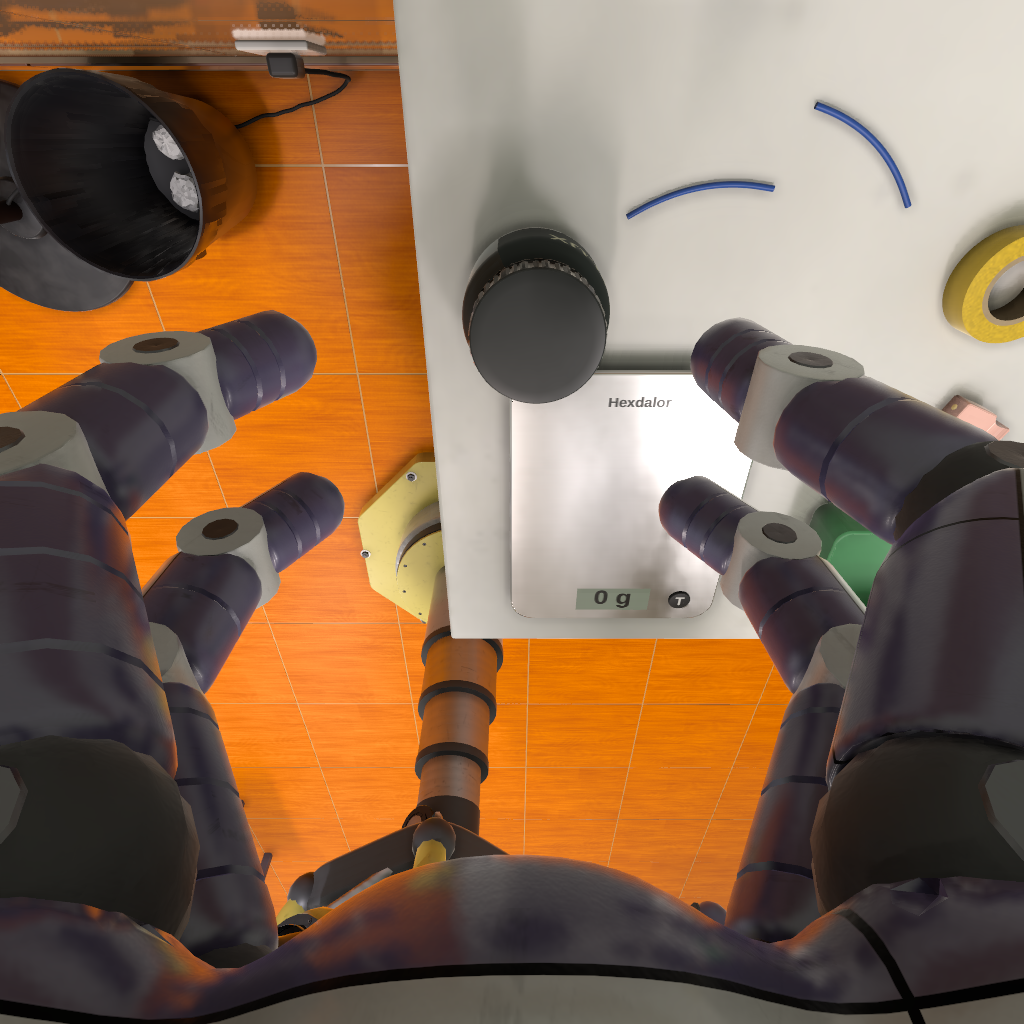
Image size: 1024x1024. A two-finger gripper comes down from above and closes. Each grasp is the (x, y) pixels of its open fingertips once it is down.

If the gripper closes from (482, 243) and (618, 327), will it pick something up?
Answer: Yes

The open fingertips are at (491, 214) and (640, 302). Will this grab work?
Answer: No

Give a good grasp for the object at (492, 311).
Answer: [[454, 323], [620, 301]]

